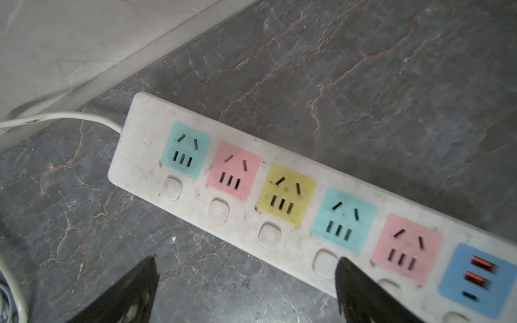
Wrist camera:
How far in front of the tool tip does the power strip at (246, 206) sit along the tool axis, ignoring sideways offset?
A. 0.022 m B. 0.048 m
B
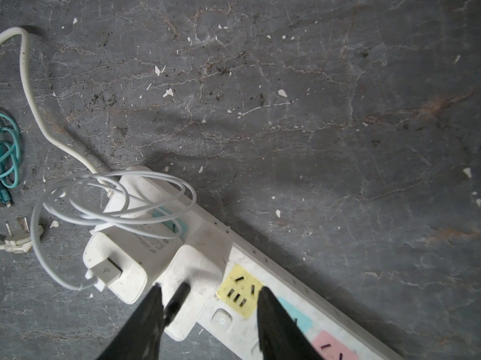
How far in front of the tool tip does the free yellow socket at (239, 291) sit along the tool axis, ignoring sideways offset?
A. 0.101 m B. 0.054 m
B
